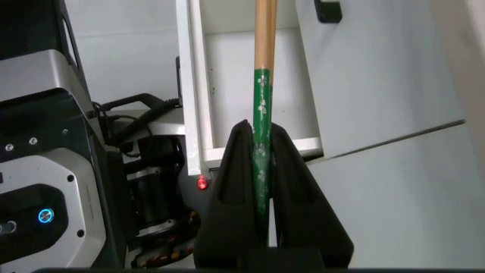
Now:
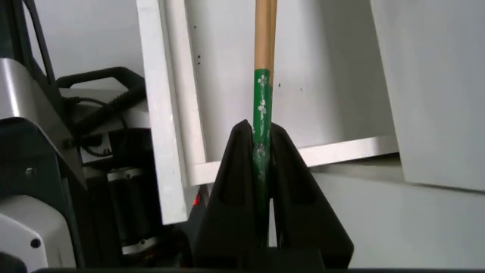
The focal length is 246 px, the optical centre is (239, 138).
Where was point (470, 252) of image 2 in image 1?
[340, 187]
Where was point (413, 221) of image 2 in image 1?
[325, 181]
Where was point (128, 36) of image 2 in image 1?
[156, 69]
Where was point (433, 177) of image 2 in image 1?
[327, 150]
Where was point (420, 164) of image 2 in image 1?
[324, 144]
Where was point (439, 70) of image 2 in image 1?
[324, 90]
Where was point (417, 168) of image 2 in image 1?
[323, 147]
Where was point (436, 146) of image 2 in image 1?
[326, 132]
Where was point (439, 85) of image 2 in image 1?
[324, 98]
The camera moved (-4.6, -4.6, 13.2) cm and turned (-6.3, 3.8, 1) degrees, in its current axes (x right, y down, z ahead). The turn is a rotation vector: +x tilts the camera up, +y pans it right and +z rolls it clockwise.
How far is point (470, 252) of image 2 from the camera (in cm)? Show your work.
Match in image 1: (340, 187)
Lens distortion: small
With the camera's turn undone = (340, 187) rotated by (6.3, -3.8, -1) degrees = (321, 157)
Shift in x = 321 - 470 = -149 px
Pixels from centre = 321 - 239 = 82 px
Depth = (focal length · move right - pixels from centre · move ahead) / shift = (246 · (-4.6) - 82 · 13.2) / (-149) = (-1131.6 - 1082.4) / (-149) = -2214 / (-149) = 14.9 cm
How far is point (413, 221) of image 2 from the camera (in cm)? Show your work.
Match in image 1: (325, 181)
Lens distortion: small
With the camera's turn undone = (325, 181) rotated by (6.3, -3.8, -1) degrees = (307, 152)
Shift in x = 307 - 413 = -106 px
Pixels from centre = 307 - 239 = 68 px
Depth = (focal length · move right - pixels from centre · move ahead) / shift = (246 · (-4.6) - 68 · 13.2) / (-106) = (-1131.6 - 897.6) / (-106) = -2029.2 / (-106) = 19.1 cm
